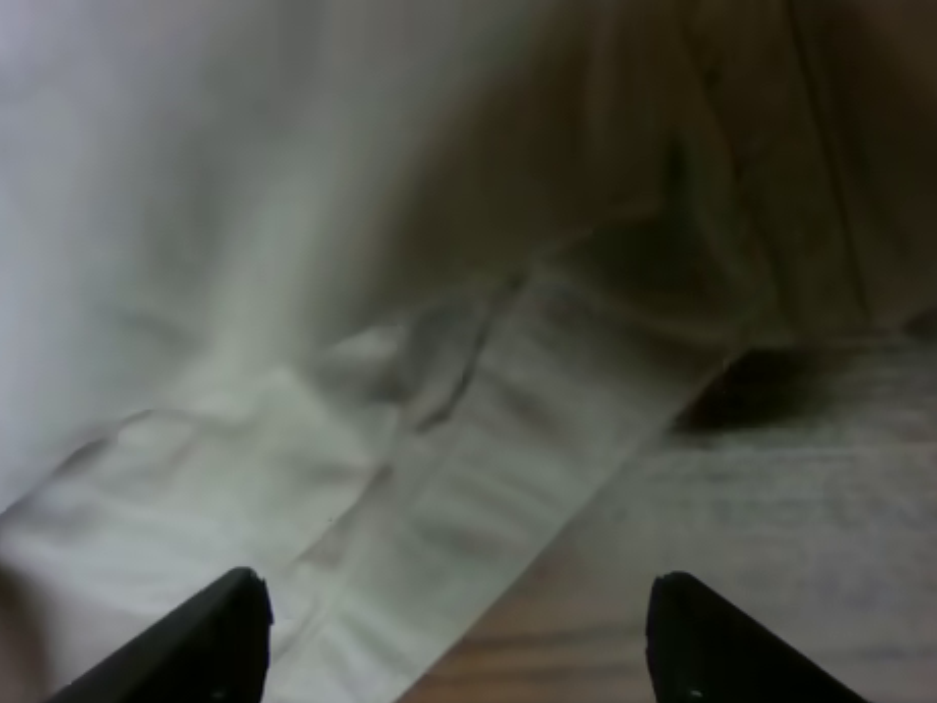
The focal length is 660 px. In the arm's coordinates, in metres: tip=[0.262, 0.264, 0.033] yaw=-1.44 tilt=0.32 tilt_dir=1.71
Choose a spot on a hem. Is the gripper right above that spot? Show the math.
Hem: pixel (483, 426)
Spot straight below the gripper: (517, 470)
Offset right in the picture ~ -0.007 m
Offset up in the picture ~ 0.008 m
Picture right, in the arm's axes = (cos(yaw), sin(yaw)) = (cos(-1.44), sin(-1.44)) = (0.130, -0.991)
Picture up, in the arm's axes = (-sin(yaw), cos(yaw)) = (0.991, 0.130)
Move = offset right * picture right + offset up * picture up = -0.007 * (0.130, -0.991) + 0.008 * (0.991, 0.130) = (0.007, 0.008) m
Goal = tip + move = (0.262, 0.264) + (0.007, 0.008) = (0.269, 0.272) m
Length of the move = sqrt(0.007**2 + 0.008**2) = 0.011 m
Lined up (within 0.02 m)? 0.011 < 0.02, so yes
